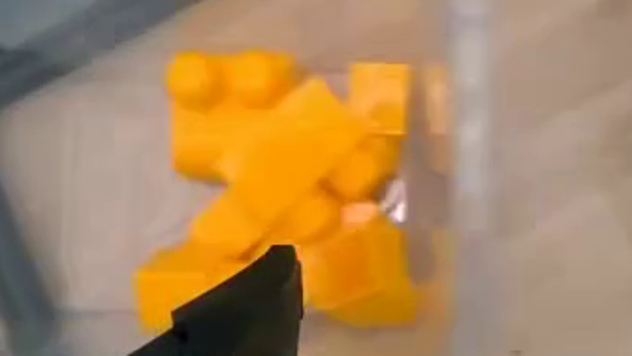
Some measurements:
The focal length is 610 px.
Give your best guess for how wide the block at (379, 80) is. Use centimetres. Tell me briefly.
3.1 cm wide.
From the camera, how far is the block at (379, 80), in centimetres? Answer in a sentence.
It's about 31.5 cm away.
